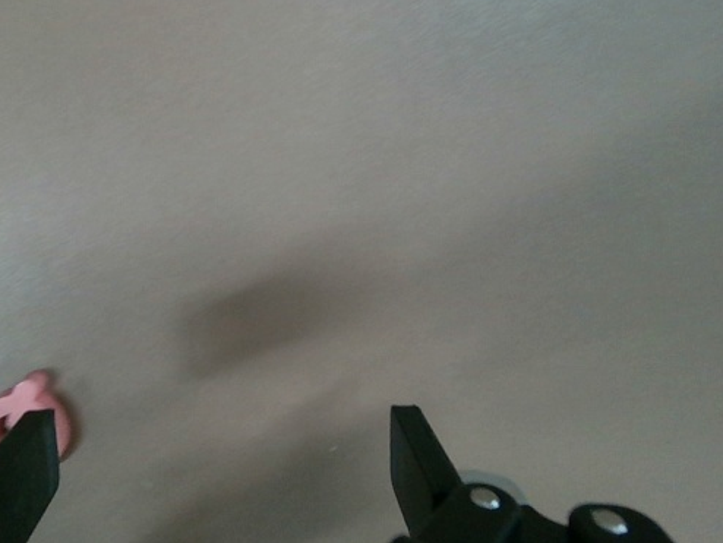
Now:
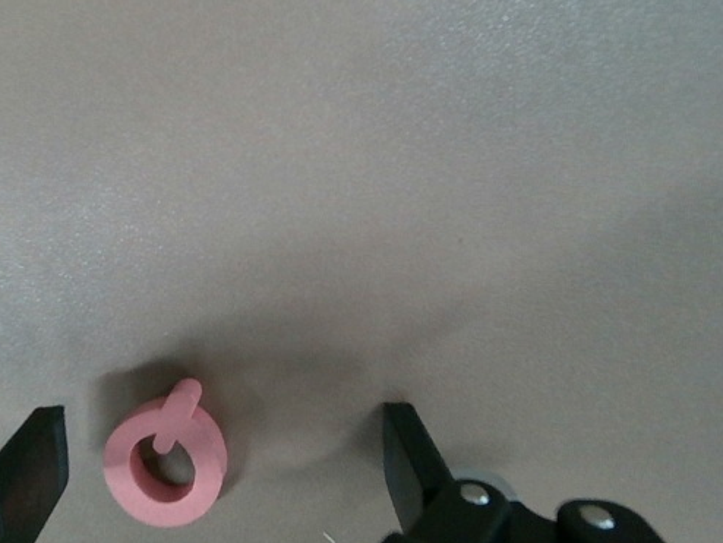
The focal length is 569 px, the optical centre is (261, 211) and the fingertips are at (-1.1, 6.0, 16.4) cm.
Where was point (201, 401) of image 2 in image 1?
[46, 387]
